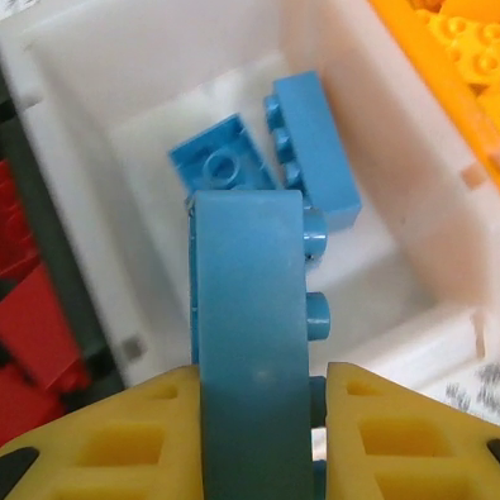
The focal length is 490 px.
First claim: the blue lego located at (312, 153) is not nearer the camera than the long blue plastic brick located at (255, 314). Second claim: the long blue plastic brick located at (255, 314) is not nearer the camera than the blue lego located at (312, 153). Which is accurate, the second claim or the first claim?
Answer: The first claim.
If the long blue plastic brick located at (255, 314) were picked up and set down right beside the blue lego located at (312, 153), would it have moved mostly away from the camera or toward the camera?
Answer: Away from the camera.
